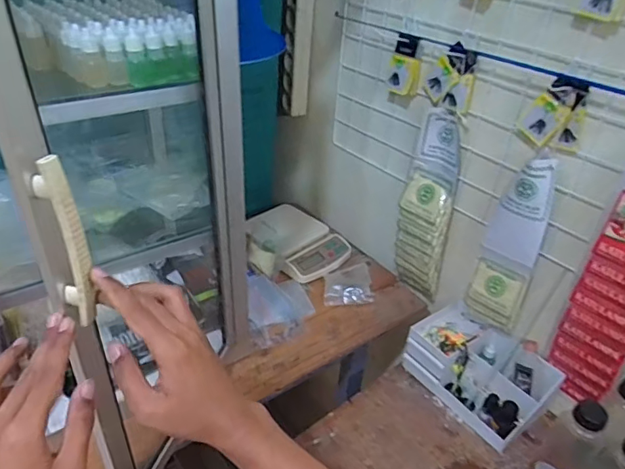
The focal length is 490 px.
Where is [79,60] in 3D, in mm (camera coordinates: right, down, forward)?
(-249, -187, 525)

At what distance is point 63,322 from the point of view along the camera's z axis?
0.383m

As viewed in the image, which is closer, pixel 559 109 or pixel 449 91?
pixel 559 109

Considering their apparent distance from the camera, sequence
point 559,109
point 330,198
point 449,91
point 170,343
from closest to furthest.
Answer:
point 170,343 < point 559,109 < point 449,91 < point 330,198

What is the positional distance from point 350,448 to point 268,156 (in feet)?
2.162

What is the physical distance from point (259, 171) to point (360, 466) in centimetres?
67.4

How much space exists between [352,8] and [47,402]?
2.699 ft

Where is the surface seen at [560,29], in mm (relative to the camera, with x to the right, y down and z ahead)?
(331, -274, 655)

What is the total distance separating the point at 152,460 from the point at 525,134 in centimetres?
67.7

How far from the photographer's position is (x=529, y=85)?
71.0 cm

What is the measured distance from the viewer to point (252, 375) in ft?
2.623

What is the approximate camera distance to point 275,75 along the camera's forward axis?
105.5cm

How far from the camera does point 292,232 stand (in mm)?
1057

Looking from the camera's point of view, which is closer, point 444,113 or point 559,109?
point 559,109

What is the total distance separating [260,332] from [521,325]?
0.450 m

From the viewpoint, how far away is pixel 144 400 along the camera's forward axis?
1.199 ft

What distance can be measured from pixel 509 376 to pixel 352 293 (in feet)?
1.035

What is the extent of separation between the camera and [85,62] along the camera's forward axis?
524mm

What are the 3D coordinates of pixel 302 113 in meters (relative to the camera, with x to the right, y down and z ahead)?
(-0.021, -0.269, 1.094)

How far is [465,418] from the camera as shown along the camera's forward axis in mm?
850

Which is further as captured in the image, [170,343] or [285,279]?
[285,279]

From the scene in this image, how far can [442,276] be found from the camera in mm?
980

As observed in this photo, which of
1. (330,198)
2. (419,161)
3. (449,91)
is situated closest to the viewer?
(449,91)
